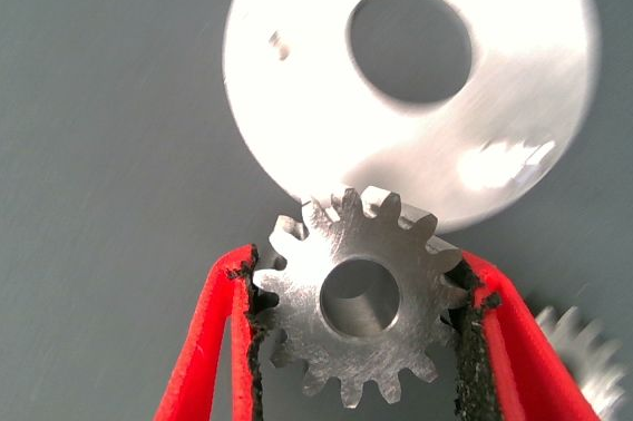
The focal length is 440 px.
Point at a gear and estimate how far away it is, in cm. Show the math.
Pixel: (332, 310)
Edge pixels: (330, 378), (390, 193)
Size in the image = √((390 - 330)² + (378 - 193)²) = 194 px
Actual size ≈ 3.6 cm
Distance = focal length · actual size / size in the image = 440 · 3.6 / 194 = 8.2 cm
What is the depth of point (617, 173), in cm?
16.0
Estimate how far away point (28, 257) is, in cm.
15.8
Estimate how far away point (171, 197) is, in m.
0.160
